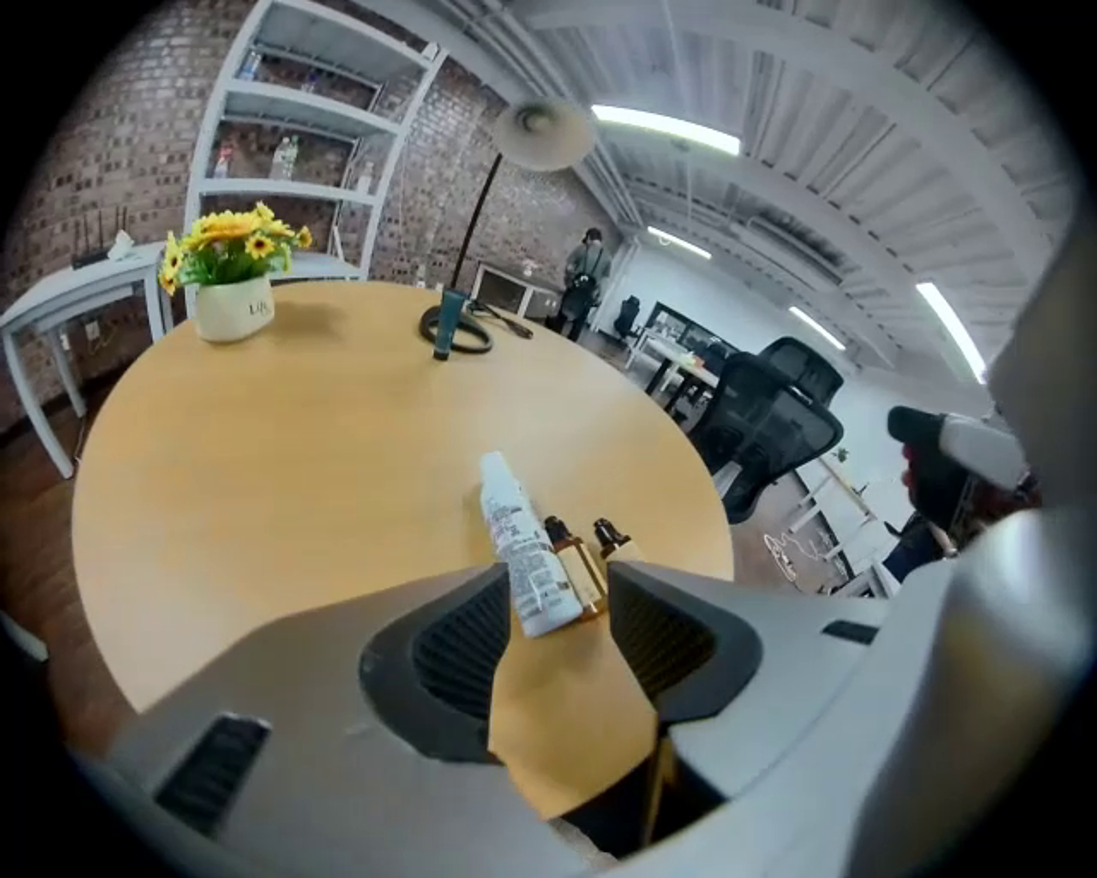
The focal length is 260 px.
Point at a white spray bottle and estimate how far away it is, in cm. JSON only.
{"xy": [523, 558], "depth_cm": 15.6}
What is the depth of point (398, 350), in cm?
35.6
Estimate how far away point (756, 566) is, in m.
1.544
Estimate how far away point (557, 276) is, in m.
4.062
